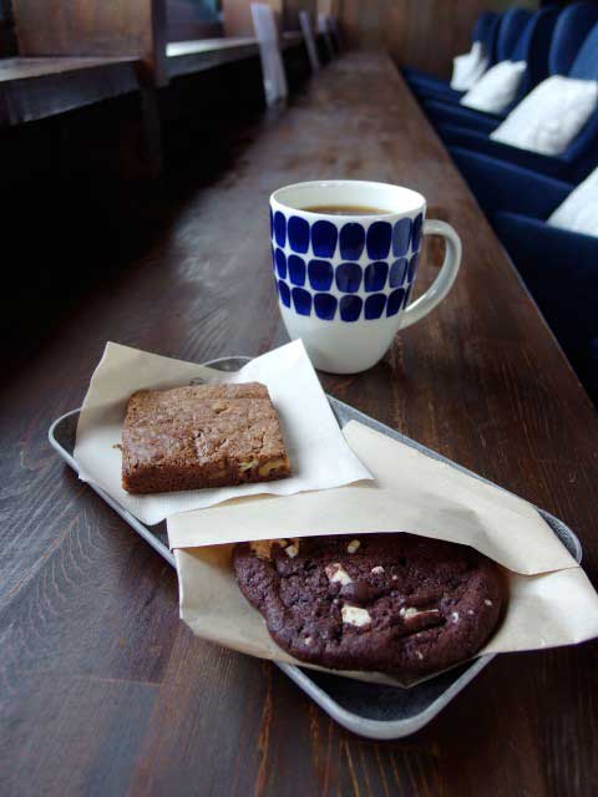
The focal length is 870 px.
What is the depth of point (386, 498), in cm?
34.9
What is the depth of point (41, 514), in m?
0.37
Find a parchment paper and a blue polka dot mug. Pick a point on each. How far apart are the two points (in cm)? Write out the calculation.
Parchment paper: pixel (389, 511), depth ≈ 34.1 cm
Blue polka dot mug: pixel (353, 268), depth ≈ 44.8 cm
Difference in the image plane ≈ 11.2 cm
Depth difference = 44.8 − 34.1 = 10.7 cm
Total distance = √(difference in the image plane² + depth difference²) = √(11.2² + 10.7²) = 15.5 cm
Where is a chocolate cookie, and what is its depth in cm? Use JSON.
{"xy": [373, 600], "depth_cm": 31.5}
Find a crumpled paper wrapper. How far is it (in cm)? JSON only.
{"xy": [166, 372], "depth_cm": 43.7}
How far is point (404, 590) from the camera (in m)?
0.32
